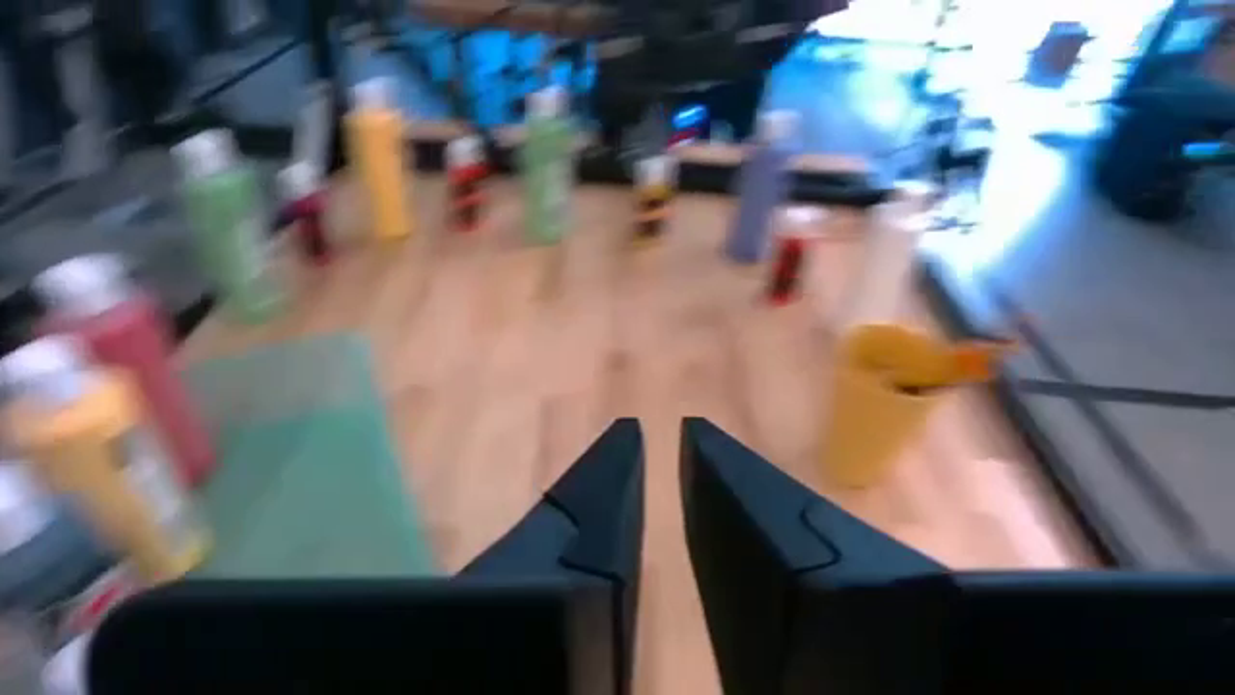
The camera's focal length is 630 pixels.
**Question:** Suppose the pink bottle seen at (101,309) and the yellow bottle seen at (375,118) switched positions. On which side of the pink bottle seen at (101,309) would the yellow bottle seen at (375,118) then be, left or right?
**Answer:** left

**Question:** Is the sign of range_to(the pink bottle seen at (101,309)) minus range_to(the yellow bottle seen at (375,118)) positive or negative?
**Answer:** negative

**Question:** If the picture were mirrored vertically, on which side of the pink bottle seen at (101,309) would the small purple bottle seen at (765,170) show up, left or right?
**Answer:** right

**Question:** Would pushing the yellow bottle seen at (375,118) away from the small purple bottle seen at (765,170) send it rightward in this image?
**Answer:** no

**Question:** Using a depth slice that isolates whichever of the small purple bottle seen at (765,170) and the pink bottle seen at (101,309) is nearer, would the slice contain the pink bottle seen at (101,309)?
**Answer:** yes

